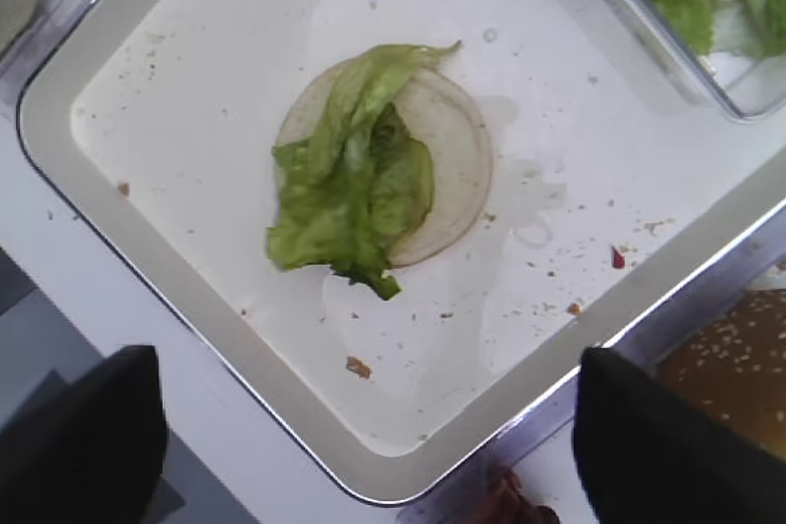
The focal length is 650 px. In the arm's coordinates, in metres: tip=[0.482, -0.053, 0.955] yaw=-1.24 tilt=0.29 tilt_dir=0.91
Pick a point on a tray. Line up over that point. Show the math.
Tray: at (165, 97)
Going straight down, the gripper lands at: (429, 243)
Offset right in the picture ~ -0.125 m
Offset up in the picture ~ 0.062 m
Picture right, in the arm's axes = (cos(yaw), sin(yaw)) = (cos(-1.24), sin(-1.24)) = (0.325, -0.946)
Picture up, in the arm's axes = (-sin(yaw), cos(yaw)) = (0.946, 0.325)
Move = offset right * picture right + offset up * picture up = -0.125 * (0.325, -0.946) + 0.062 * (0.946, 0.325) = (0.018, 0.138) m
New position = tip + move = (0.482, -0.053) + (0.018, 0.138) = (0.500, 0.085) m
Distance to move = sqrt(0.018**2 + 0.138**2) = 0.139 m
Lined up before the move (within 0.02 m)? 0.139 >= 0.02, so no
